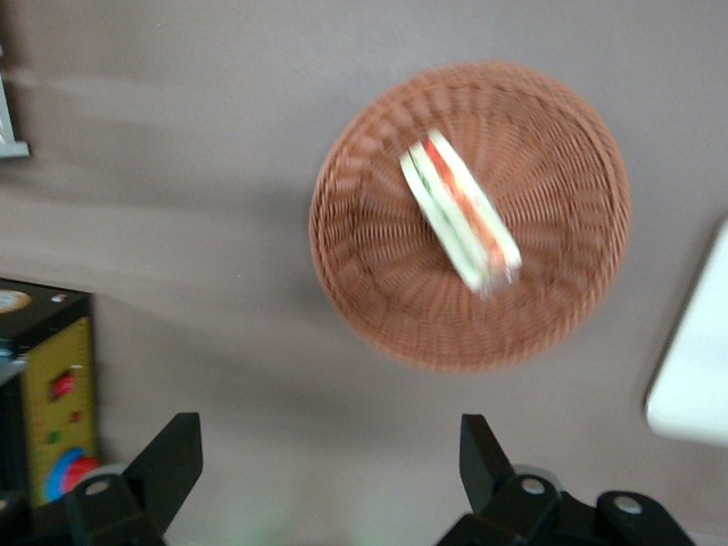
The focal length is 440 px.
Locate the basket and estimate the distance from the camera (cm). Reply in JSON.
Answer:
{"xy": [364, 284], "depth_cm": 46.9}

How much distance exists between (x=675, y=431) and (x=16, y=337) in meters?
0.719

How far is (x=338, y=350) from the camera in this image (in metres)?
0.518

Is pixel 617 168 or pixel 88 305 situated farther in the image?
pixel 88 305

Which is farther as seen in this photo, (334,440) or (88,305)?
(334,440)

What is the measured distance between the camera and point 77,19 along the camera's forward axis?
1.362ft

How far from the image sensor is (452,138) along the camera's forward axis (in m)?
0.424

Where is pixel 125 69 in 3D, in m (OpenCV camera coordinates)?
(-0.236, -0.204, 0.428)

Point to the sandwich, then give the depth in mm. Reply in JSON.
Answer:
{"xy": [460, 212], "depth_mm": 365}

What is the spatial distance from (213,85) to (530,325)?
400mm

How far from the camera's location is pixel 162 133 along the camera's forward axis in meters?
0.446

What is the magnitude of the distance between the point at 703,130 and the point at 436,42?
0.893 feet

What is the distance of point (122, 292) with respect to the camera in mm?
504

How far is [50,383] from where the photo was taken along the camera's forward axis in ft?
1.484

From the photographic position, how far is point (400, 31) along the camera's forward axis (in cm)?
40.7

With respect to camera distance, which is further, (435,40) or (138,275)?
(138,275)

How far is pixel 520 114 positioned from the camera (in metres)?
0.402

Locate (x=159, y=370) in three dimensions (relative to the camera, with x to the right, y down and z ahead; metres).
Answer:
(-0.253, 0.111, 0.536)

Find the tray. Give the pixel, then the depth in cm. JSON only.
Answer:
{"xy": [696, 375], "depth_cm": 50.7}

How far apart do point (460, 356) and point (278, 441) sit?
265mm
